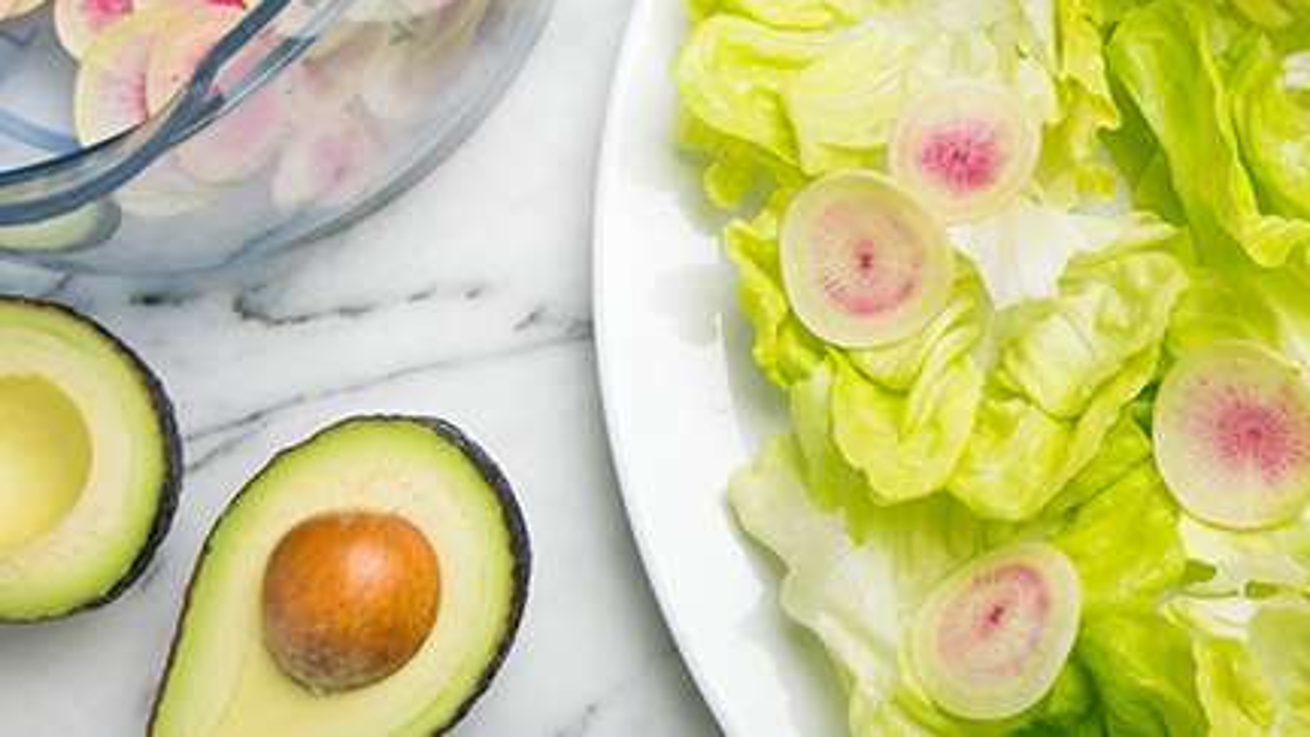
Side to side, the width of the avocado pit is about 3 centimetres.
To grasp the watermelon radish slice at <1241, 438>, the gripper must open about 4 centimetres.
